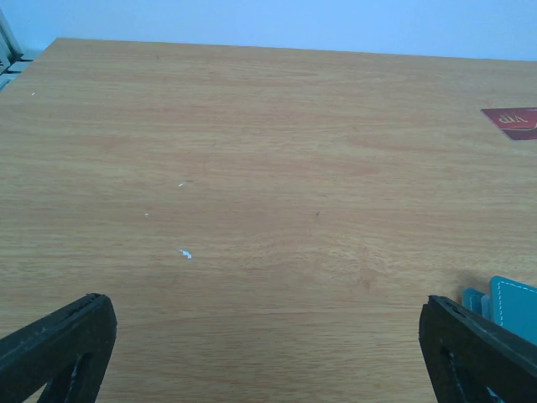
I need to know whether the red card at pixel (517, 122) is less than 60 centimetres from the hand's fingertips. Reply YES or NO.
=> YES.
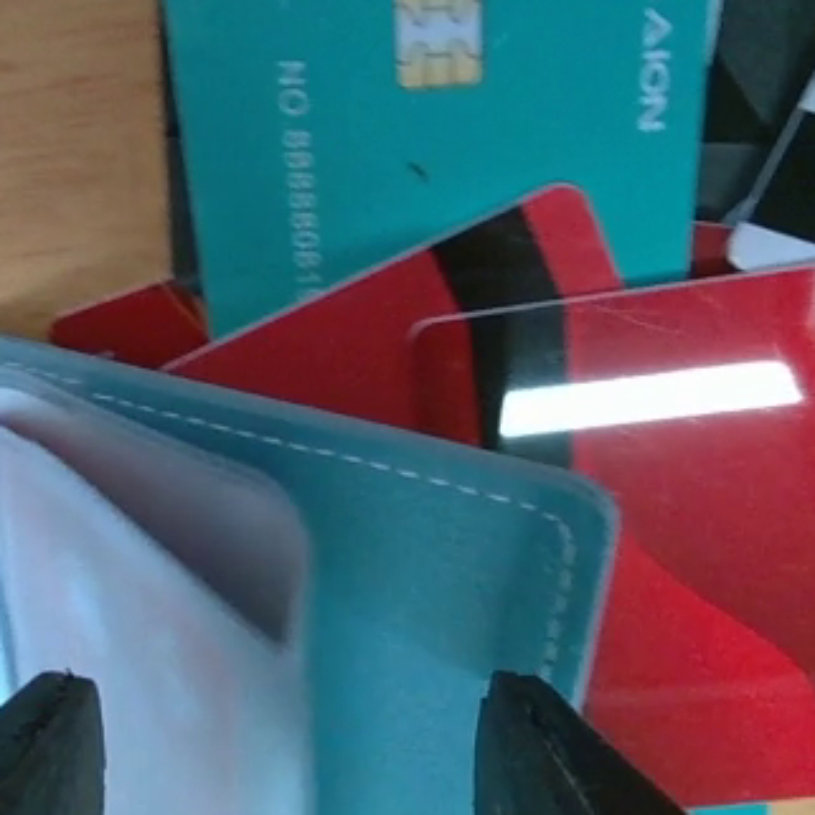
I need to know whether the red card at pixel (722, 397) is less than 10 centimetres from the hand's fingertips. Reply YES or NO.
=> YES.
